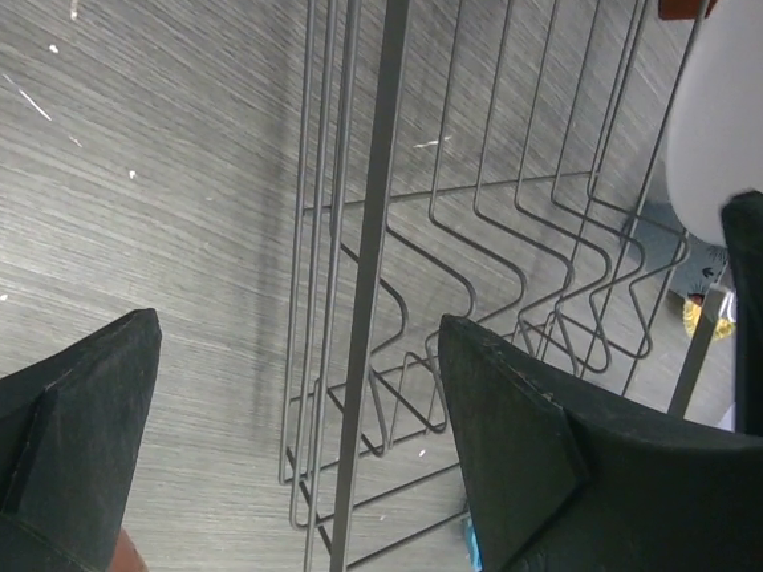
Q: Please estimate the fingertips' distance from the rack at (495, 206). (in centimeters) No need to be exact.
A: 24 centimetres
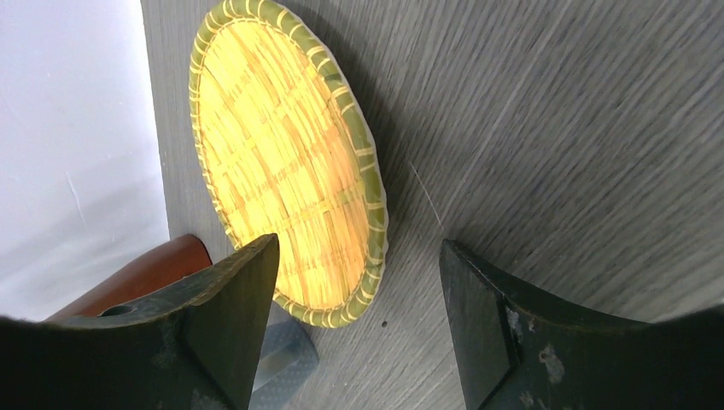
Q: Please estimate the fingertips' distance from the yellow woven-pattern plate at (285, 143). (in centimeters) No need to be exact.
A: 8 centimetres
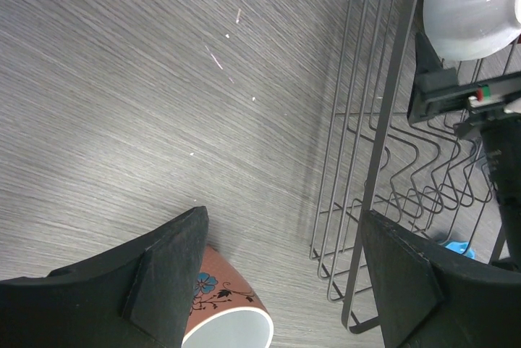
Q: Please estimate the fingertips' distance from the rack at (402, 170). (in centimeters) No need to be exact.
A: 31 centimetres
